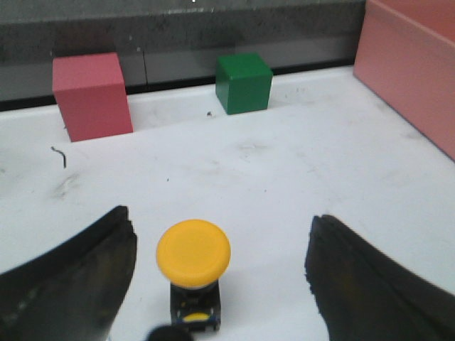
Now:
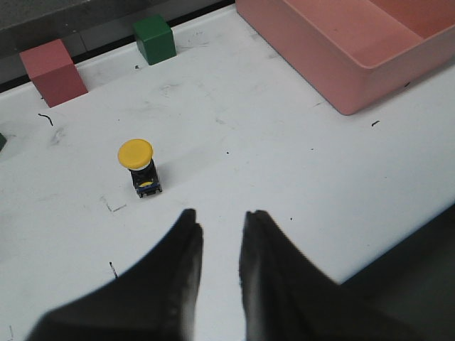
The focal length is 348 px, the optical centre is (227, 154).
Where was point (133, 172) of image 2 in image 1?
[178, 289]
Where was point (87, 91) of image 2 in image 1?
[132, 130]
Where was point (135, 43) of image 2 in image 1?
[213, 86]
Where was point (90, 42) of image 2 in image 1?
[155, 72]
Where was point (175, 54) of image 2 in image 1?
[266, 107]
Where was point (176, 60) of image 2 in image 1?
[267, 116]
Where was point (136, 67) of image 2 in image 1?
[209, 113]
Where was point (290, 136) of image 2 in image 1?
out of view
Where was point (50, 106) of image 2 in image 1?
[72, 140]
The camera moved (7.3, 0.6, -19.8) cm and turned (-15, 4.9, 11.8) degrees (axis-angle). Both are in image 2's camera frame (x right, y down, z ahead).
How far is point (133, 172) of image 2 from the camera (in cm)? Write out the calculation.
Same point in image 1: (178, 289)
Lens distortion: small
Without the rotation = (178, 289) rotated by (15, -4.9, -11.8) degrees = (170, 203)
Parallax in x = 170 - 133 = 37 px
Pixels from centre = 170 - 227 = -57 px
Depth = (focal length * move right - pixels from centre * move ahead) / parallax = (348 * 7.3 - (-57) * (-19.8)) / 37 = (2540.4 - 1128.6) / 37 = 1411.8 / 37 = 38.2 cm
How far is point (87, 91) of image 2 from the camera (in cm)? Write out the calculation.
Same point in image 1: (132, 130)
Lens distortion: small
Without the rotation = (132, 130) rotated by (15, -4.9, -11.8) degrees = (81, 58)
Parallax in y = 58 - 91 = -33 px
Pixels from centre = 58 - 154 = -96 px
Depth = (focal length * move down - pixels from centre * move ahead) / parallax = (348 * 0.6 - (-96) * (-19.8)) / (-33) = (208.8 - 1900.8) / (-33) = -1692 / (-33) = 51.3 cm
